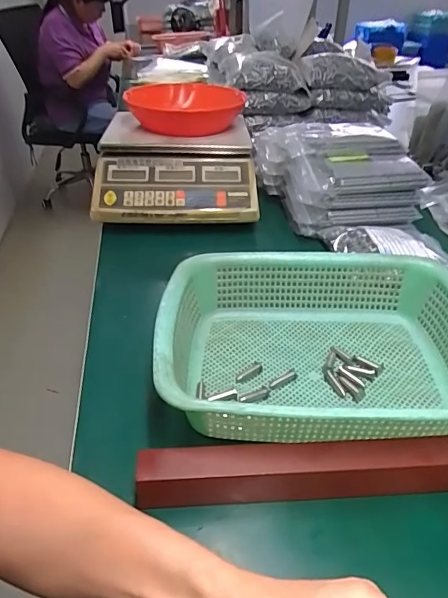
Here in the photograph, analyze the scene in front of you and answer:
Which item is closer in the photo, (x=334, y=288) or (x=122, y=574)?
(x=122, y=574)

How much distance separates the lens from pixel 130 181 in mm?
678

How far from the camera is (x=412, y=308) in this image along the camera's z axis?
1.614 ft

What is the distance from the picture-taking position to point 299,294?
50.6 centimetres

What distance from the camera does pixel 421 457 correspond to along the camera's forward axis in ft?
1.093

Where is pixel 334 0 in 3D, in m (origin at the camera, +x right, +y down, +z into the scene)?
(0.380, -1.028, 1.517)

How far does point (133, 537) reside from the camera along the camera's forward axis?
0.257 metres

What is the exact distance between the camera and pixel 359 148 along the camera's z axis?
2.269ft

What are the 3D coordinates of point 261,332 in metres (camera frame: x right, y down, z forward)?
(0.042, 0.038, 0.493)

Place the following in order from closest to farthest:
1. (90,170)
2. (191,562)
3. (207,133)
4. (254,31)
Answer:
1. (191,562)
2. (207,133)
3. (254,31)
4. (90,170)

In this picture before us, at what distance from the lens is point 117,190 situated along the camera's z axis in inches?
25.91

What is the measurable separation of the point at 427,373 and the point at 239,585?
30.2cm

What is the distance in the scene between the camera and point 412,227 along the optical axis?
69.0 centimetres

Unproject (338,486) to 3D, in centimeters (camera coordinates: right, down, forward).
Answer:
(8.7, 14.3, 33.5)

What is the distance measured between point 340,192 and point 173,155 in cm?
26.5

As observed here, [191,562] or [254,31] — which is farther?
[254,31]

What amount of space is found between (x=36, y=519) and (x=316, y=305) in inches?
13.85

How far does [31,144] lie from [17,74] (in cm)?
45.4

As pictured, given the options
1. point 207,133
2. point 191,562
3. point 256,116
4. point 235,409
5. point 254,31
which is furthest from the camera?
point 254,31

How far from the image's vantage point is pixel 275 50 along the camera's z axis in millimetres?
1006

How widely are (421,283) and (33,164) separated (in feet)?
7.102

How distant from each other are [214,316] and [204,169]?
0.978 ft

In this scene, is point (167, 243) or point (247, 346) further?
point (167, 243)
